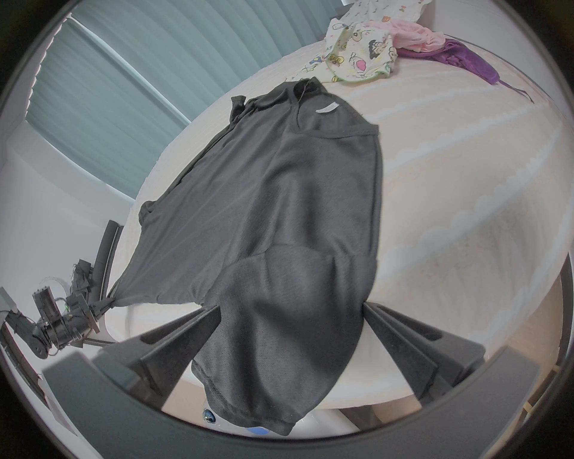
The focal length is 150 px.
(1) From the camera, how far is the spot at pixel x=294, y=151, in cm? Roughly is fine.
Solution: 17
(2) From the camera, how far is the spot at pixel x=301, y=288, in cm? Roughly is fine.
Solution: 10
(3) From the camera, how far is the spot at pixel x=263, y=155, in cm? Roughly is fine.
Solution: 20
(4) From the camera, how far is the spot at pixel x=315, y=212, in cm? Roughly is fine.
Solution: 12
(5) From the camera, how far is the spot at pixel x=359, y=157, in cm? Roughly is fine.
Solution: 13
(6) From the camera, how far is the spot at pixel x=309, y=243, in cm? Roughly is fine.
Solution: 11
